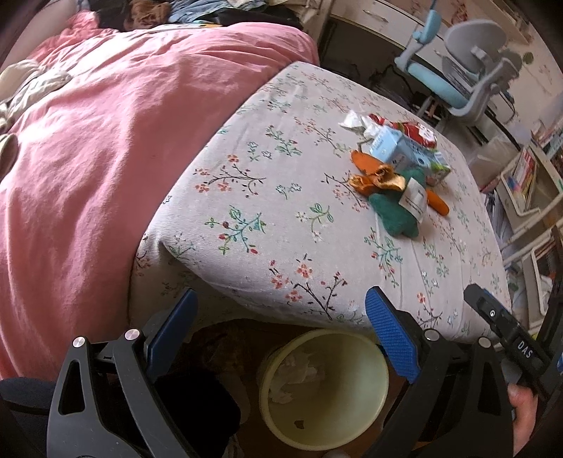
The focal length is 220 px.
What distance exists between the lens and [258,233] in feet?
0.515

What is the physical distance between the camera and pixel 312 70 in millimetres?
371

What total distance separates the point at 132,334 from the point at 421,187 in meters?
0.241

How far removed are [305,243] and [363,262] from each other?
52mm

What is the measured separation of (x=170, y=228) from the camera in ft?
0.467

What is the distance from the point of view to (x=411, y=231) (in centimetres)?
19.0

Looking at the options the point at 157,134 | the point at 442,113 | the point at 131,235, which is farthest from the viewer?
the point at 442,113

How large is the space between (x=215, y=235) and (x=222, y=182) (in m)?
0.050

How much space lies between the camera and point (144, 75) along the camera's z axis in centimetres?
17.1

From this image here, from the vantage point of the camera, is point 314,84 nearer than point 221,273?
No

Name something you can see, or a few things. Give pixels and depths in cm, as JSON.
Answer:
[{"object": "pale yellow bin", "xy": [324, 391], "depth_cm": 40.2}]

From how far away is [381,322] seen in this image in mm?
87

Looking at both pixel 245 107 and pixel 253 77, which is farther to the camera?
pixel 253 77

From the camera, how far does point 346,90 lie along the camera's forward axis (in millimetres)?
362

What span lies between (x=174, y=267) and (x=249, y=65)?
1.097ft

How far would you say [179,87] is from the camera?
18.7cm

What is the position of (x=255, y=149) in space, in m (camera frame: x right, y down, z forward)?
(-0.024, -0.079, 0.204)

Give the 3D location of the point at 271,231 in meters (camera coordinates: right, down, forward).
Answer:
(-0.007, 0.002, 0.161)
